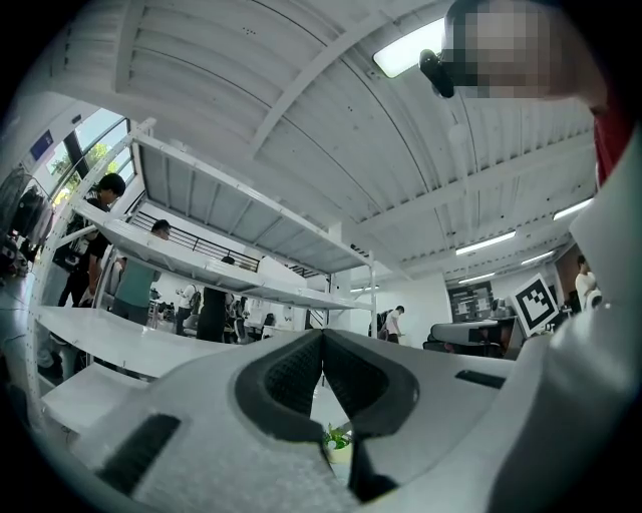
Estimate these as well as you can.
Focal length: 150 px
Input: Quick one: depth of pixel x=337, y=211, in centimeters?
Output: I'd estimate 225.9 centimeters.
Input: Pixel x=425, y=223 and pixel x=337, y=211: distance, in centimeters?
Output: Somewhere around 166.1 centimeters.
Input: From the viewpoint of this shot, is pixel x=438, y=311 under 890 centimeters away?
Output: Yes
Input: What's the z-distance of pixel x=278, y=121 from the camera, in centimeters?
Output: Pixel x=278, y=121 sits about 118.9 centimeters away.
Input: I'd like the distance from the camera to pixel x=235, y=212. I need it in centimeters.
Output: Around 91.2 centimeters.
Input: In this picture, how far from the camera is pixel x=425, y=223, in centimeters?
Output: Its depth is about 239.6 centimeters.
